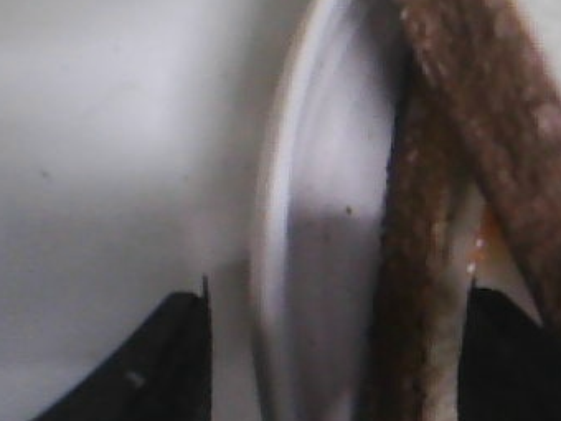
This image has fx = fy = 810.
In this image, the depth of the spot at pixel x=548, y=68 is roughly 4.6 inches.
Of the spot at pixel x=147, y=372 and the spot at pixel x=555, y=281, the one in front from the camera's view is the spot at pixel x=147, y=372.
The estimated depth of the spot at pixel x=451, y=413 from the camera is 5.4 inches.
Between the spot at pixel x=314, y=231 and the spot at pixel x=193, y=377, the more distant from the lens is the spot at pixel x=314, y=231.
The picture puts the spot at pixel x=188, y=7 at a depth of 5.4 inches.
